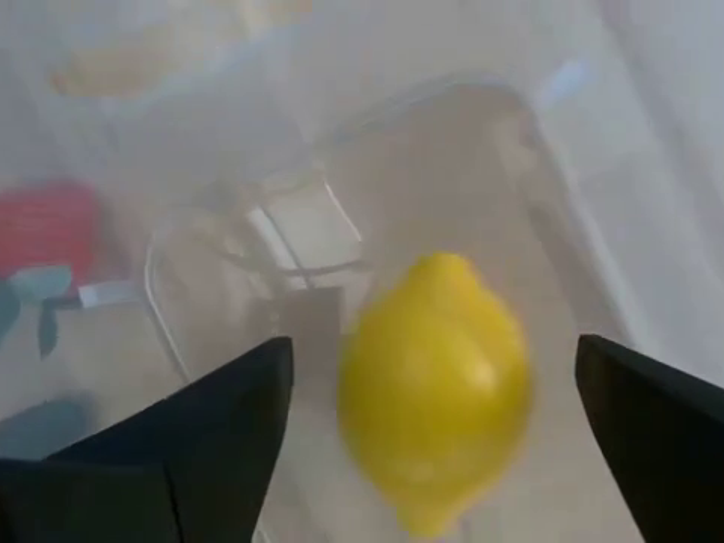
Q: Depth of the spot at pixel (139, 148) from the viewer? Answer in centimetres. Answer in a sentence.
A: Looking through the camera, the spot at pixel (139, 148) is about 14.1 centimetres away.
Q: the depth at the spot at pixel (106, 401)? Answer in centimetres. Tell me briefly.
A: The spot at pixel (106, 401) sits 14.5 centimetres from the camera.
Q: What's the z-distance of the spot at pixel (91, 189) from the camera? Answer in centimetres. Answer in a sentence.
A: Looking through the camera, the spot at pixel (91, 189) is about 14.2 centimetres away.
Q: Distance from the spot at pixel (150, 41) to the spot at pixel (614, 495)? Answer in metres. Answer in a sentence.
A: The segment joining the spot at pixel (614, 495) and the spot at pixel (150, 41) has a length of 0.184 metres.
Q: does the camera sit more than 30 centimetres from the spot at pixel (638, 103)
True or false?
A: False
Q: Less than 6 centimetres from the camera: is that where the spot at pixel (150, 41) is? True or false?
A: False
